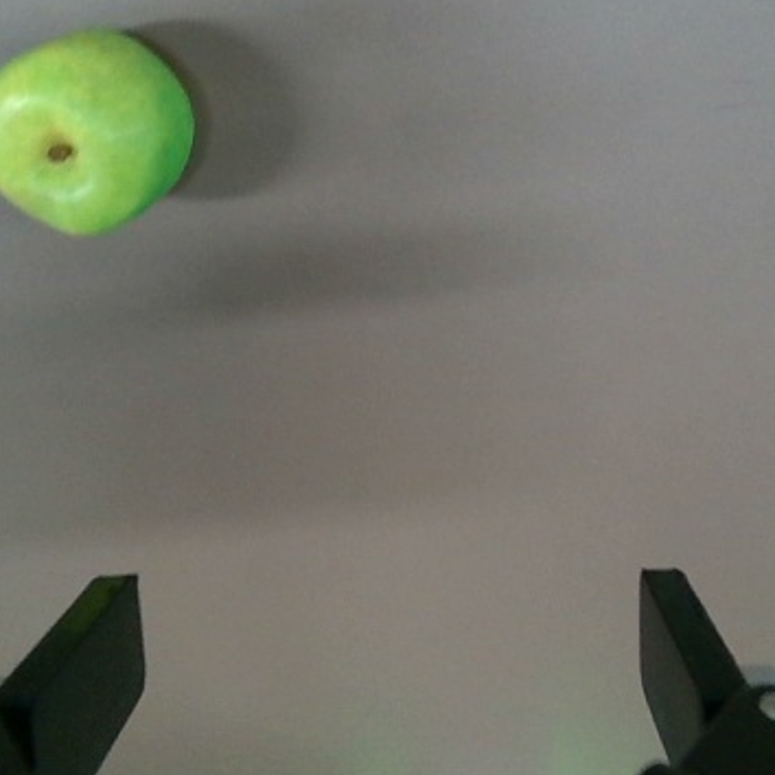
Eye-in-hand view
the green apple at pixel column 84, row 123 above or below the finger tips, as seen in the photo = Above.
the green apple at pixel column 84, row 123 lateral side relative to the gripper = Left.
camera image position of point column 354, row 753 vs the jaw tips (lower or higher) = Lower.
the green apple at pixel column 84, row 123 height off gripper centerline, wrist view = 10.0 cm up.
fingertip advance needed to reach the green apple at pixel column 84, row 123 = 16.4 cm.
